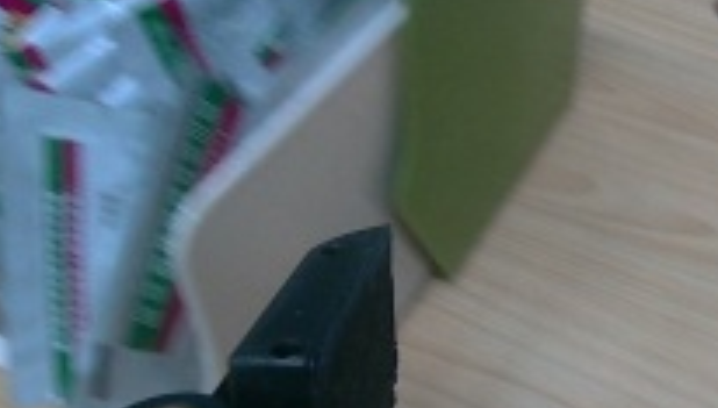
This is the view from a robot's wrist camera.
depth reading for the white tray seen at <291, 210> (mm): 166
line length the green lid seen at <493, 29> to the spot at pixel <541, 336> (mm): 101
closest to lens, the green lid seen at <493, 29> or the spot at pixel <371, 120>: spot at pixel <371, 120>
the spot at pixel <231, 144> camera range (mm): 197
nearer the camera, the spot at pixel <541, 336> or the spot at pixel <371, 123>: spot at pixel <371, 123>
